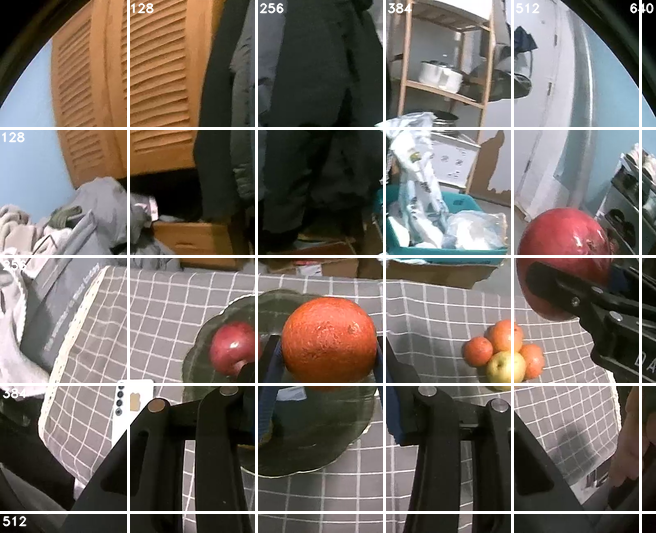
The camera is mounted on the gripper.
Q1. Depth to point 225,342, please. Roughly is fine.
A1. 276 mm.

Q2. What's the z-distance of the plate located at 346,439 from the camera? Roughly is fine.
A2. 222 mm.

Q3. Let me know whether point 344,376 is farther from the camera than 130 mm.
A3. No.

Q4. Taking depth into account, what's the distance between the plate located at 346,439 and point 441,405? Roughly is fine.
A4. 206 mm.

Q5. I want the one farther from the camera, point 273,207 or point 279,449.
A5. Point 273,207.

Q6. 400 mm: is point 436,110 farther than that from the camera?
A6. Yes.

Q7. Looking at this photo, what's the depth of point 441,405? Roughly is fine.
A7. 64 mm.

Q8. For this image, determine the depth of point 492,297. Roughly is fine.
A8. 397 mm.

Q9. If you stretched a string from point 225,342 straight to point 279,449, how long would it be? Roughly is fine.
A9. 143 mm.

